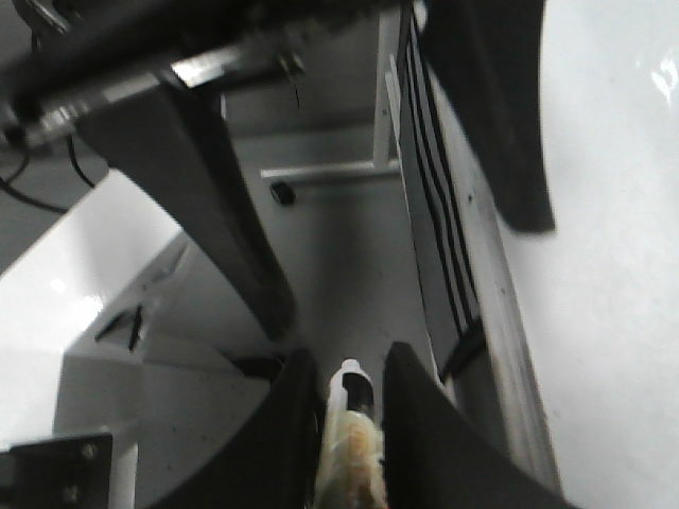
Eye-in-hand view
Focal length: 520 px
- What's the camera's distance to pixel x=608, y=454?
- The range from the camera to pixel x=608, y=454 is 21.0 centimeters.
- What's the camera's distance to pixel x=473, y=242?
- The range from the camera to pixel x=473, y=242 is 28.8 centimeters.
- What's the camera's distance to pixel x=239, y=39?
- The range from the camera to pixel x=239, y=39 is 13.9 centimeters.
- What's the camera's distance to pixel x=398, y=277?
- The range from the camera to pixel x=398, y=277 is 130.3 centimeters.
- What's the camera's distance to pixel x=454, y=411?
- The range from the camera to pixel x=454, y=411 is 8.0 centimeters.
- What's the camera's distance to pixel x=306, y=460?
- The range from the camera to pixel x=306, y=460 is 7.2 centimeters.
